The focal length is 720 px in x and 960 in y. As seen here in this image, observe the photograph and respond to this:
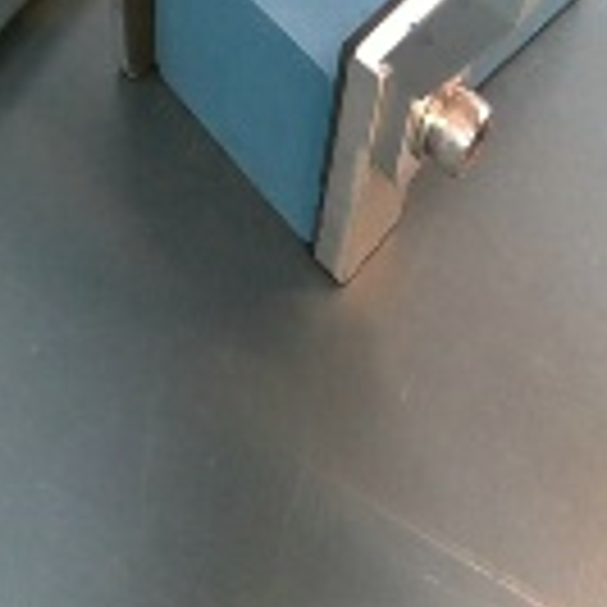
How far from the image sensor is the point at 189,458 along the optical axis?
11.9 centimetres

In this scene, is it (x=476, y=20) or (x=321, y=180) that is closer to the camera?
(x=476, y=20)

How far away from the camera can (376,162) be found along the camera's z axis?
125mm

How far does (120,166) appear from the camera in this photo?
0.14 meters

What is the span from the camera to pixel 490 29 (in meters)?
0.11

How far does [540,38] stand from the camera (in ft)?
0.59

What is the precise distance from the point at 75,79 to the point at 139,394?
0.06 m

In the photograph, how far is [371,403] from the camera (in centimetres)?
12.9

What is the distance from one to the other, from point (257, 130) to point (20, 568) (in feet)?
0.26

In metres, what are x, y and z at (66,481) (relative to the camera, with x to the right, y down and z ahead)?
(-0.039, 0.022, 0.114)

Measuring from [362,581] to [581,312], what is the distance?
61 mm

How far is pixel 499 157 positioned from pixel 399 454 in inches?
2.41

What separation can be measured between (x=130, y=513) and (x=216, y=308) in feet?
0.11

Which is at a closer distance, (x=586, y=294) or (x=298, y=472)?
(x=298, y=472)

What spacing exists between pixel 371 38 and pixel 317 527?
0.06 meters

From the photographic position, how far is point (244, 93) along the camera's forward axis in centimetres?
14.6

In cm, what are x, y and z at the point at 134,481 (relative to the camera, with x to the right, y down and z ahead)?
(-2.8, 2.2, 11.5)

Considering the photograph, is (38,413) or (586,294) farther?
(586,294)

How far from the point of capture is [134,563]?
11.0 centimetres

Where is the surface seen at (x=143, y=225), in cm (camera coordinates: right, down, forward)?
(-3.2, -1.2, 13.9)

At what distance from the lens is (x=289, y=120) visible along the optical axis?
139 millimetres
